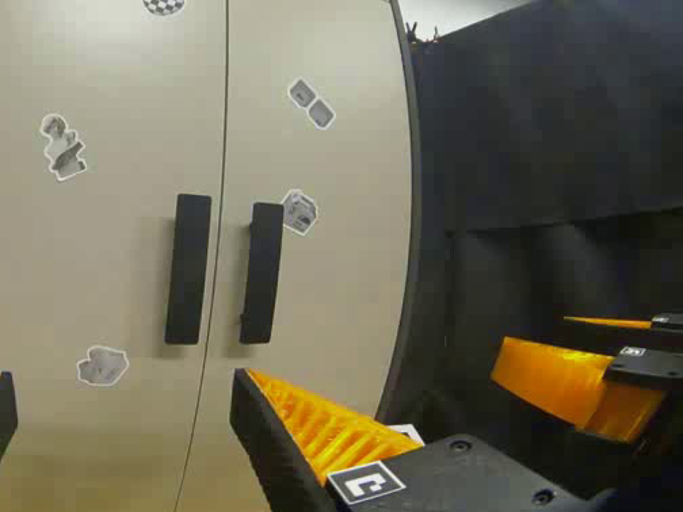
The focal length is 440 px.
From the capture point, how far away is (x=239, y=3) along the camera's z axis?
0.374m

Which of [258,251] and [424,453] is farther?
[258,251]

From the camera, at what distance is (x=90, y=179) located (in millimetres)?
295

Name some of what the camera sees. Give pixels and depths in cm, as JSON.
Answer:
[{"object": "shoe cabinet", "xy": [168, 211], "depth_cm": 33.8}]

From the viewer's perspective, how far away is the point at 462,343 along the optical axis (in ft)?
3.895

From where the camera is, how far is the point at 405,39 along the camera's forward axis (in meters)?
0.521

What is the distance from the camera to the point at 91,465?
0.327 meters

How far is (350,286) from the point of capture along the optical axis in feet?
1.485

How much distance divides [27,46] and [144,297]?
270 mm

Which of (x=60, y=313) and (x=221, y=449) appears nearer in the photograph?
(x=60, y=313)

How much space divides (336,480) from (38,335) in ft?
1.022

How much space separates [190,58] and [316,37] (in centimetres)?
16.1

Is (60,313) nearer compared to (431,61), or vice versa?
(60,313)

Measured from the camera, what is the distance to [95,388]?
0.320m

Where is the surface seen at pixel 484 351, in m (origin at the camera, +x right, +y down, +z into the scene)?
(0.423, 0.298, 1.151)

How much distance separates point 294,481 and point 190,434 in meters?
0.340

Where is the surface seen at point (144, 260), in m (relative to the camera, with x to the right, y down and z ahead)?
(-0.161, 0.007, 0.330)

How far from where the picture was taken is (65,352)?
0.300m
